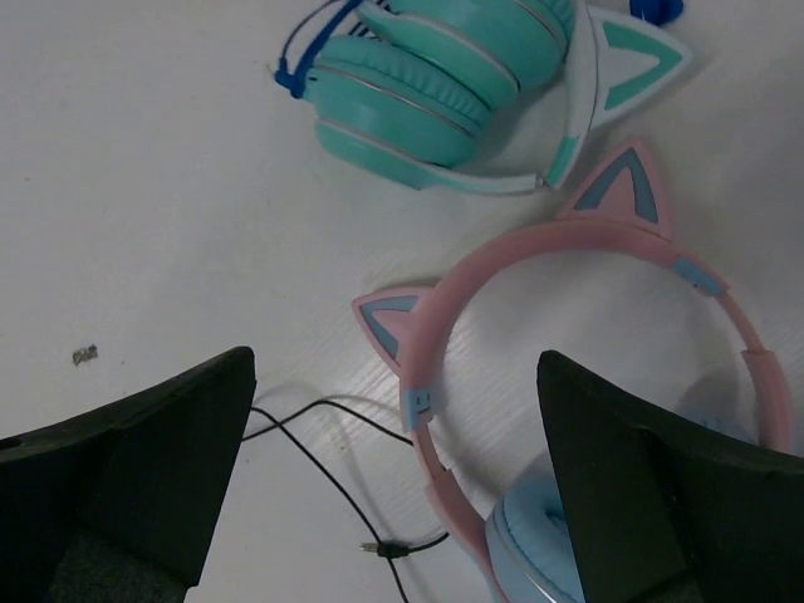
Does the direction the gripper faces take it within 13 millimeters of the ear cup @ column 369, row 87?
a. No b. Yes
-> a. No
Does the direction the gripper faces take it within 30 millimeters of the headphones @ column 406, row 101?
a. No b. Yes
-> b. Yes
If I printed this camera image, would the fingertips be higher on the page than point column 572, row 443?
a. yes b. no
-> a. yes
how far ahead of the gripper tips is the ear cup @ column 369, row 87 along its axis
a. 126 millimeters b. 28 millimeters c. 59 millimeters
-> a. 126 millimeters
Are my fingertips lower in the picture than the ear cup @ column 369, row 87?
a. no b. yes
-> b. yes
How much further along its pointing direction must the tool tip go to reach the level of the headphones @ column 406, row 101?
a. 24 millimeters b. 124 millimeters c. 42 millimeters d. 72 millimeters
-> b. 124 millimeters
